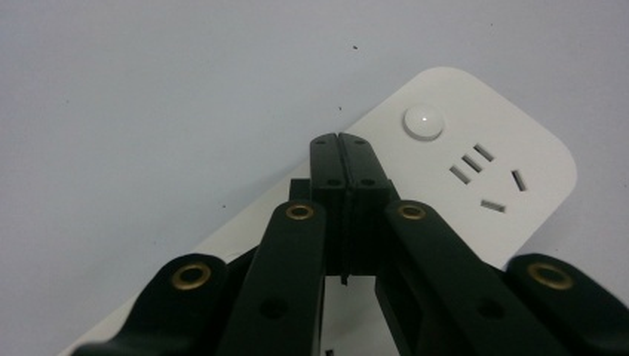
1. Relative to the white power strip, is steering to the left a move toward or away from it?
away from
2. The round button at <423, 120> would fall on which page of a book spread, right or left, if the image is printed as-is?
right
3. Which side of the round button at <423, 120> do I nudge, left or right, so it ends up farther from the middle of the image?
left
